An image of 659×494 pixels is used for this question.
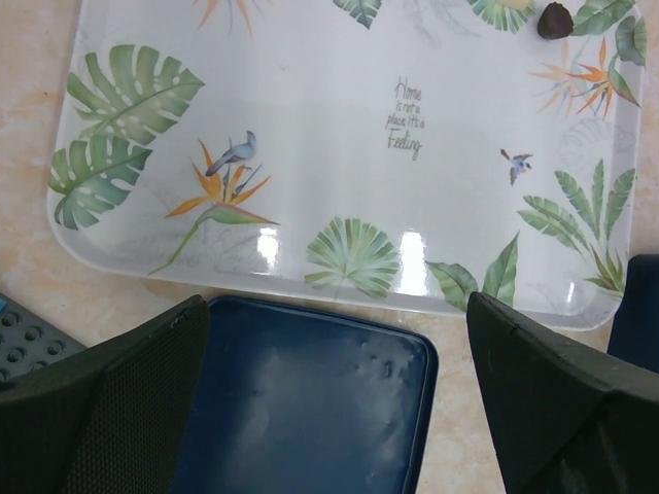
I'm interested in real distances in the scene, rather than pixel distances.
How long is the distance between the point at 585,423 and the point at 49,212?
31.0cm

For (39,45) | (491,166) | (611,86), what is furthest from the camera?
(611,86)

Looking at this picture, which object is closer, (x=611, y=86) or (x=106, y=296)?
(x=106, y=296)

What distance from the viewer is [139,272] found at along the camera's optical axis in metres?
0.30

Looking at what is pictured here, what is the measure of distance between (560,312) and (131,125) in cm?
36.9

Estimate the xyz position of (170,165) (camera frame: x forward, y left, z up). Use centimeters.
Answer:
(31.0, 11.0, 5.7)

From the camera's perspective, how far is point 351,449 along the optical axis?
335mm

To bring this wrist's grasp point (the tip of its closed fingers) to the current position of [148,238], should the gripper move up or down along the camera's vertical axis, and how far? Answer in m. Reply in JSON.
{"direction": "up", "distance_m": 0.025}

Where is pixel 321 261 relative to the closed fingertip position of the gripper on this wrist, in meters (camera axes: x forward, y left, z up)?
(0.181, 0.009, 0.008)

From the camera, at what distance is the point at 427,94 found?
1.160 ft

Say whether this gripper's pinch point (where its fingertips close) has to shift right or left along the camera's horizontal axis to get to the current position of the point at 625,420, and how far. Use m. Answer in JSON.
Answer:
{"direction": "right", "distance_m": 0.042}

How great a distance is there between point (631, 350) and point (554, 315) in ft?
0.23

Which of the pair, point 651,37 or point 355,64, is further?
point 651,37

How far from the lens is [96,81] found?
301 millimetres

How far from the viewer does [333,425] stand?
33.2 cm

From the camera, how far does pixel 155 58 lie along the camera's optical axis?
311 mm

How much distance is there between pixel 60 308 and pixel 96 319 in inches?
0.93

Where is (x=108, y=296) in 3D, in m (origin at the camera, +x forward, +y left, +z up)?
(0.303, 0.150, -0.034)

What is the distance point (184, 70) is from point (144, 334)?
0.26 meters

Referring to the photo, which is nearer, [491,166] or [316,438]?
[316,438]

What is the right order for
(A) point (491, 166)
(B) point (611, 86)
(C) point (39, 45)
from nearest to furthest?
(C) point (39, 45)
(A) point (491, 166)
(B) point (611, 86)

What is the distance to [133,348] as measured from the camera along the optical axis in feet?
0.32

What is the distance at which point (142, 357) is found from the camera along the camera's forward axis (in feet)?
0.32

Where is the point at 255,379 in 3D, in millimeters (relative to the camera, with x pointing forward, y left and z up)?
(322, 53, -96)

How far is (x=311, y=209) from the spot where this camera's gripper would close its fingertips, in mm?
187

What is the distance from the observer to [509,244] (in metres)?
0.37

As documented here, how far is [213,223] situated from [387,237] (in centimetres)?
12.9
